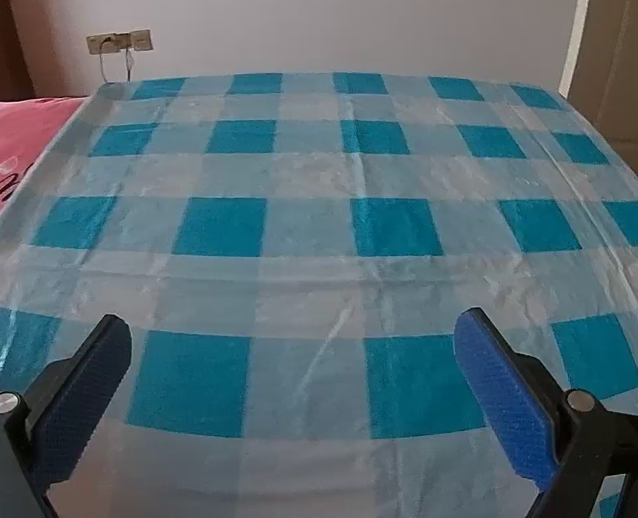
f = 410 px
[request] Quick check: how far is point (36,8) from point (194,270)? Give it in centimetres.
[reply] ~191.7 cm
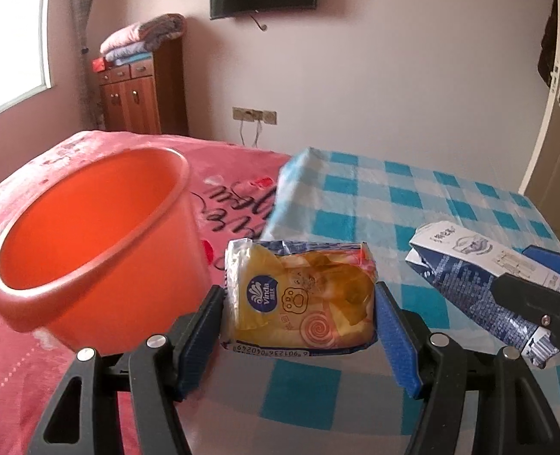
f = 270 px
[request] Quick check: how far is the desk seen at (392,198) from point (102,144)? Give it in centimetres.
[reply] ~115.9 cm
